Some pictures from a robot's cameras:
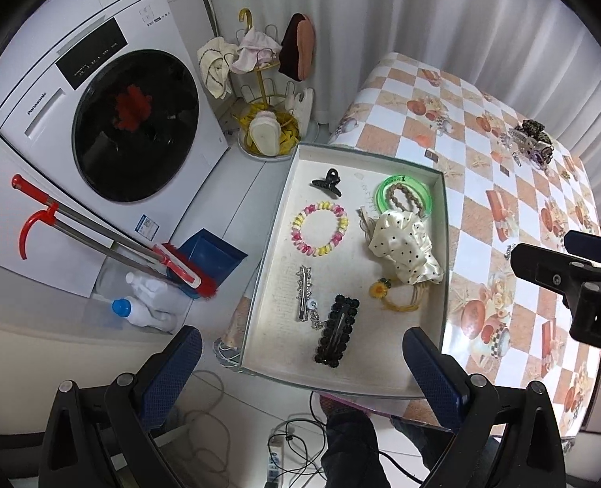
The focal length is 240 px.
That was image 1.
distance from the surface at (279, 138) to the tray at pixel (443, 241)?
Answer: 85.9 centimeters
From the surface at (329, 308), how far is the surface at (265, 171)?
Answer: 90.3 centimeters
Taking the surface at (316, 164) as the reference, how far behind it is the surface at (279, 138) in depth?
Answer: 61.3 centimeters
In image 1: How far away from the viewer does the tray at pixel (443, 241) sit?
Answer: 26.7 centimeters
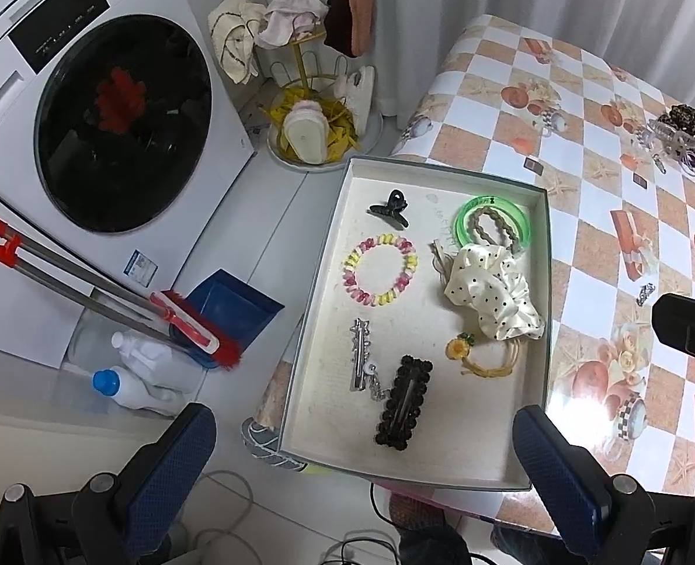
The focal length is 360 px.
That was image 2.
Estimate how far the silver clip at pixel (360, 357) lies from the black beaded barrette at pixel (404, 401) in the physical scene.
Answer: 5.5 centimeters
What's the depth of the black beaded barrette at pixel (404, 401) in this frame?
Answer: 29.1 centimeters
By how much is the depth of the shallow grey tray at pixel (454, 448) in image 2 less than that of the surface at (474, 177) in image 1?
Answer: 5.3 centimeters
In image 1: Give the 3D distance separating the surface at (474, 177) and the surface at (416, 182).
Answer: 14.3 centimeters
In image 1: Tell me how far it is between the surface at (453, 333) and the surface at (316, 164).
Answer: 30.0 centimeters
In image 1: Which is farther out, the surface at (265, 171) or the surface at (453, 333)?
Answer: the surface at (265, 171)
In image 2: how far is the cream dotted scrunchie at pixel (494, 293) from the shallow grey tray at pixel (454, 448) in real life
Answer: 13.7 centimeters
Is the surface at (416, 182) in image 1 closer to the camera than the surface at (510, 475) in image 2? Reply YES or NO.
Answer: NO
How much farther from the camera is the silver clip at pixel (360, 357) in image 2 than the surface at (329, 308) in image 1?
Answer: 4.3 centimeters
